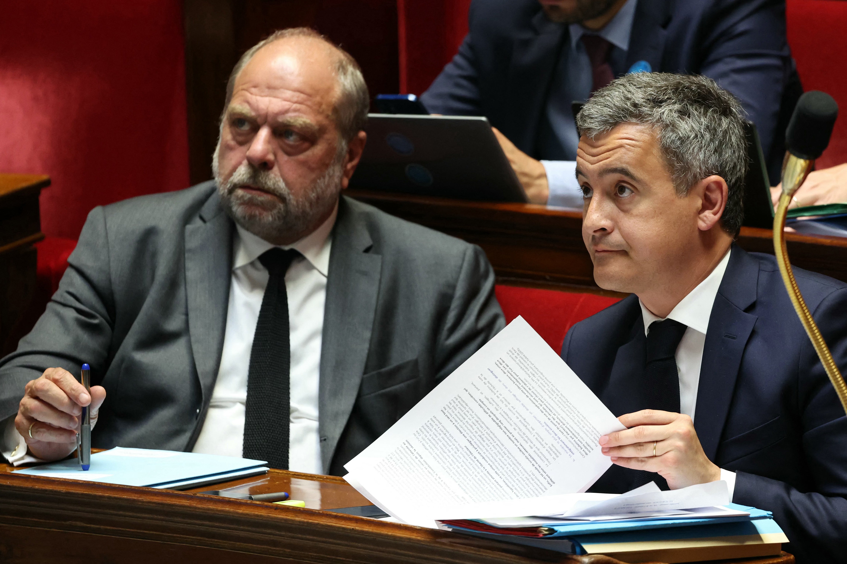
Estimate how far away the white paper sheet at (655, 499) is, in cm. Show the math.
Opposite edges: (565, 511), (729, 494)
True size: about 20.6 cm
Size in pixels = sqrt((729 - 565)^2 + (511 - 494)^2) = 165 px
Focal length: about 7010 px
Distance from the camera = focal length * true size / size in pixels = 7010 * 20.6 / 165 = 875.2 cm
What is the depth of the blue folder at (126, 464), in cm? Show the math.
Opposite edges: (16, 472), (267, 469)
True size: about 32.5 cm
Size in pixels = sqrt((267 - 16)^2 + (472 - 469)^2) = 251 px
Distance from the camera = focal length * true size / size in pixels = 7010 * 32.5 / 251 = 907.7 cm
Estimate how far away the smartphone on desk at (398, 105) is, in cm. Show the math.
Opposite edges: (375, 107), (425, 107)
True size: about 7.0 cm
Size in pixels = 425 - 375 = 50 px
Distance from the camera = focal length * true size / size in pixels = 7010 * 7.0 / 50 = 981.4 cm
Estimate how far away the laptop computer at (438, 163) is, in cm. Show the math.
Opposite edges: (349, 184), (526, 195)
True size: about 24.7 cm
Size in pixels = sqrt((526 - 349)^2 + (195 - 184)^2) = 177 px
Distance from the camera = focal length * true size / size in pixels = 7010 * 24.7 / 177 = 978.2 cm
